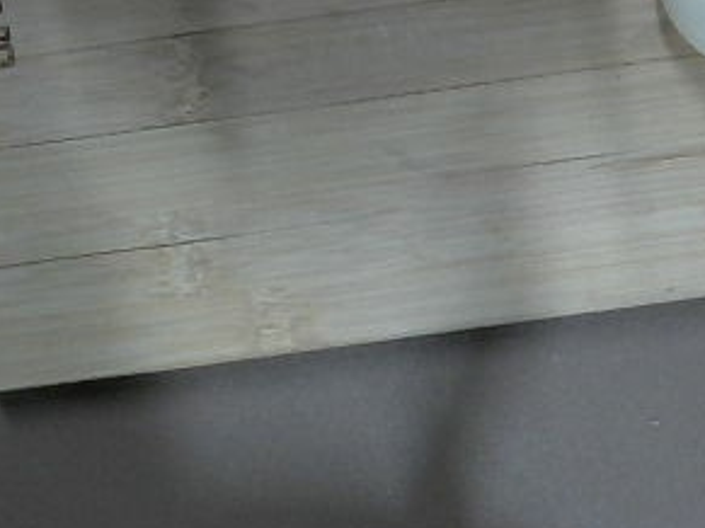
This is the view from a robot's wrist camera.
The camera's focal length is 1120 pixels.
camera to pixel (321, 54) distance pls
Use cm. Answer in JSON.
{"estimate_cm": 29.1}

Tell me how far into the scene pixel (488, 168) sits, measured from the camera. Use cm. Answer in JSON.
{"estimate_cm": 29.4}

So how far away from us is pixel (451, 71) in this picture? Use cm. Answer in JSON.
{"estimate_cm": 29.0}

Work out how far pixel (381, 226) is from the camera's viewpoint. Use cm. Answer in JSON.
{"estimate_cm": 29.8}

What's the depth of pixel (139, 139) in this frame? Use cm. Answer in JSON.
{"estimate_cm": 29.7}

Using depth, how far is pixel (139, 139) from pixel (381, 226)? Use cm. Answer in JSON.
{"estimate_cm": 6.7}

